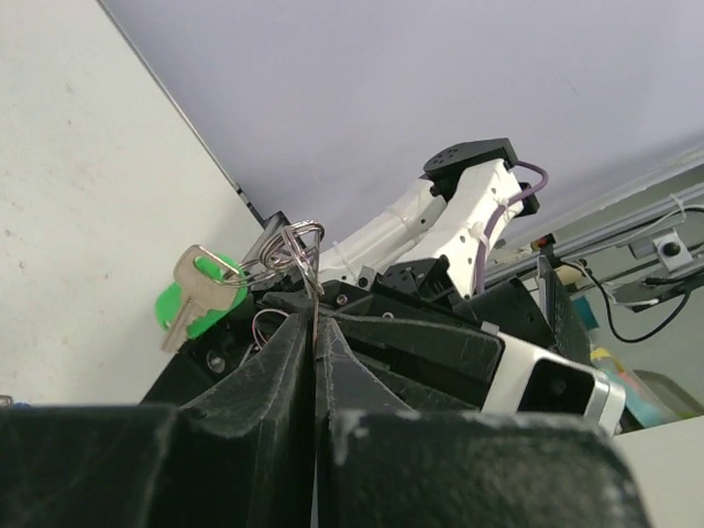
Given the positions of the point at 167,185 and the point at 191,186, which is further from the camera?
the point at 191,186

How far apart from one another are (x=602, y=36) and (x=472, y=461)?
0.87m

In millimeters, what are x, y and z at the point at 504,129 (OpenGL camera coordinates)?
(253, 225, -806)

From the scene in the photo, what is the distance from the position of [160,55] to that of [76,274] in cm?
47.6

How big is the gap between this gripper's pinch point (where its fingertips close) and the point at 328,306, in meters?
0.11

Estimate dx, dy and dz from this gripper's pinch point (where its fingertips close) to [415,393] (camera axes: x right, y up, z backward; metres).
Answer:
(0.043, -0.046, -0.090)

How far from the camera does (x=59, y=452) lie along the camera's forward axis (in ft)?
0.10

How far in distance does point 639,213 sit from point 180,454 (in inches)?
34.76

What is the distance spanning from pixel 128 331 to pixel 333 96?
494 mm

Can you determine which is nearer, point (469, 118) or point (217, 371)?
point (217, 371)

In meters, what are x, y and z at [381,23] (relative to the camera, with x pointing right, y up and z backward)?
(0.043, 0.362, -0.720)

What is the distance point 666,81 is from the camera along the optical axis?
0.77 meters

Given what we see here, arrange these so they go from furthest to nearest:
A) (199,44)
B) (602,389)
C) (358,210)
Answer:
(358,210) > (199,44) > (602,389)

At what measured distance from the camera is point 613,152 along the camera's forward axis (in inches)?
33.05

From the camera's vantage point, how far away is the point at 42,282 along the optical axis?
44.1 cm

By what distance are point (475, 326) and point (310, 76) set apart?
24.59 inches

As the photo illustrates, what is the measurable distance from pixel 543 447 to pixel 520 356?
0.757ft

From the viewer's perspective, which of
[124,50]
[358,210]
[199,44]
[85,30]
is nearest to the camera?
[85,30]

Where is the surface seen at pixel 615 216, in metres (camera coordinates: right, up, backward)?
(0.462, 0.084, -0.853)

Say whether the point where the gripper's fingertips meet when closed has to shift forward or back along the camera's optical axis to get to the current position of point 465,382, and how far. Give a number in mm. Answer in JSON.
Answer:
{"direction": "forward", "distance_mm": 98}

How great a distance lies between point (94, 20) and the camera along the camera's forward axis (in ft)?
2.18

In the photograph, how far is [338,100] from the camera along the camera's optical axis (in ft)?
2.57

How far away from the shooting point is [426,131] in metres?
0.80

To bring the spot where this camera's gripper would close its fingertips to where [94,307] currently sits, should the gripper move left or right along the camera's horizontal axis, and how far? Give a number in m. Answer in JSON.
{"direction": "left", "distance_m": 0.255}

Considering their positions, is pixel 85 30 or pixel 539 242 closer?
pixel 85 30

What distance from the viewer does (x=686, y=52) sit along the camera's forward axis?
0.75 m

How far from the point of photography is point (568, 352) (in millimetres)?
762
